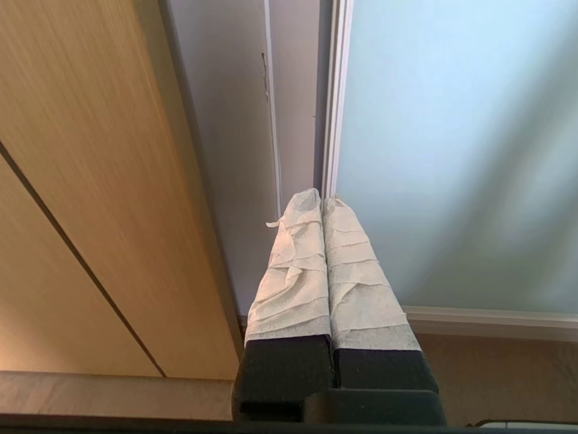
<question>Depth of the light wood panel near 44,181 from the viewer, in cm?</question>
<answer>The light wood panel near 44,181 sits about 30.5 cm away.</answer>
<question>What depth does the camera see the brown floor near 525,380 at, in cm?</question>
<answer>It's roughly 79.3 cm from the lens.</answer>
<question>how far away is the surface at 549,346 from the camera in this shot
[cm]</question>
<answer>About 84.5 cm from the camera.</answer>
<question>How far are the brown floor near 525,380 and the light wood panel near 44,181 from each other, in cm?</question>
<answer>I get 91.1 cm.</answer>
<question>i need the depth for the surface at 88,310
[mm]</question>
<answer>I'd say 457 mm.</answer>
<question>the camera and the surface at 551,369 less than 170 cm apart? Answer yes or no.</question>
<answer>yes</answer>
